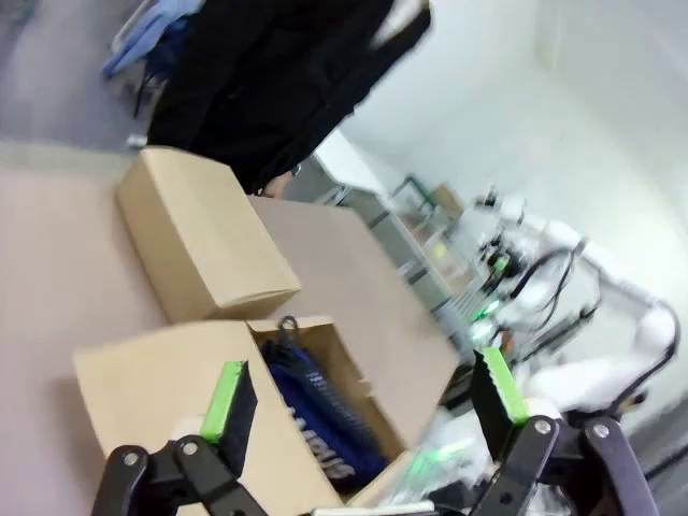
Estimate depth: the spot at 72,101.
That's 1.422m.

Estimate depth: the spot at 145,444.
That's 0.255m.

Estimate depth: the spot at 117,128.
That's 1.614m.

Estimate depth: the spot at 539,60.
That's 2.821m.

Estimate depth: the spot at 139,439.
That's 0.254m.

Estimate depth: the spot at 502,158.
That's 2.988m.

